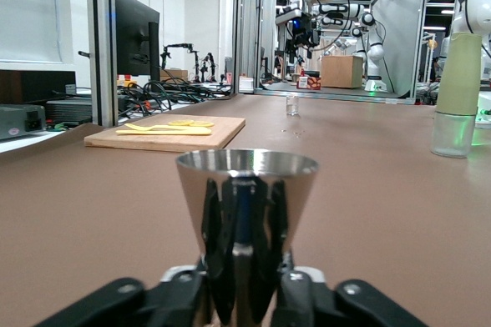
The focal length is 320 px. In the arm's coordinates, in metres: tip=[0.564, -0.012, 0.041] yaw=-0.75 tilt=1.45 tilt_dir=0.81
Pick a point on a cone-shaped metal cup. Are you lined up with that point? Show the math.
Cone-shaped metal cup: pixel (247, 185)
Going straight down, the gripper lands at: (249, 252)
Error right in the image ≈ 0.002 m
Error up in the image ≈ -0.057 m (as if seen from straight overhead; perspective puts the point's pixel above the landing spot)
Image right, in the arm's axes = (cos(yaw), sin(yaw)) = (cos(-0.75), sin(-0.75)) = (0.732, -0.682)
Image up, in the arm's axes = (-sin(yaw), cos(yaw)) = (0.682, 0.732)
Move = error right × image right + error up × image up = 0.002 × (0.732, -0.682) + (-0.057) × (0.682, 0.732) = (-0.037, -0.043) m
New position = tip + move = (0.564, -0.012) + (-0.037, -0.043) = (0.527, -0.055) m
Length of the move = √((-0.037)² + (-0.043)²) = 0.057 m
Lined up (within 0.02 m)? 0.057 ≥ 0.02, so no
